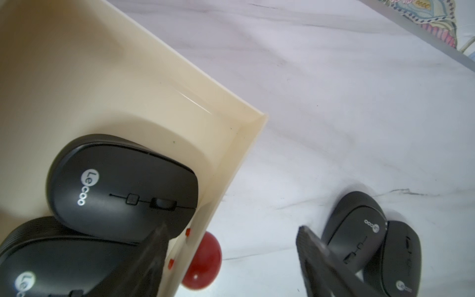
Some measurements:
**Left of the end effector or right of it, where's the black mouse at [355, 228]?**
right

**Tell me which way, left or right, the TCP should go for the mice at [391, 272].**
right

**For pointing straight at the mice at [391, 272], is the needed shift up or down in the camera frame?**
down

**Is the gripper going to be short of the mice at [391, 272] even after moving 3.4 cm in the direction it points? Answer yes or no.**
yes

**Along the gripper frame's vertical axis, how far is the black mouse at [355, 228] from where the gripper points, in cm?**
8.8 cm down

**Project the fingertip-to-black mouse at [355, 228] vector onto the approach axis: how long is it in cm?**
7.5 cm

